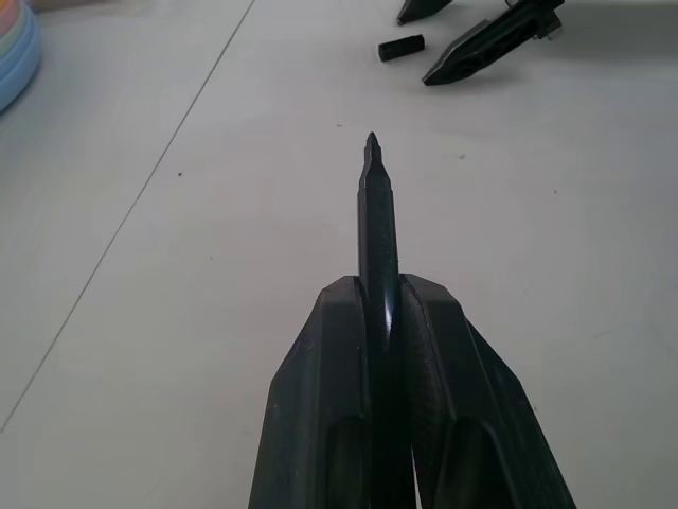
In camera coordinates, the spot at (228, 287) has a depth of 22.6 cm.
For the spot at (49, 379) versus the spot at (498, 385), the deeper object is the spot at (49, 379).
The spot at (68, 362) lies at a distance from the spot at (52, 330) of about 2.5 cm.
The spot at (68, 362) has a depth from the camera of 22.0 cm.
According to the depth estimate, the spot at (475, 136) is 25.1 cm from the camera.
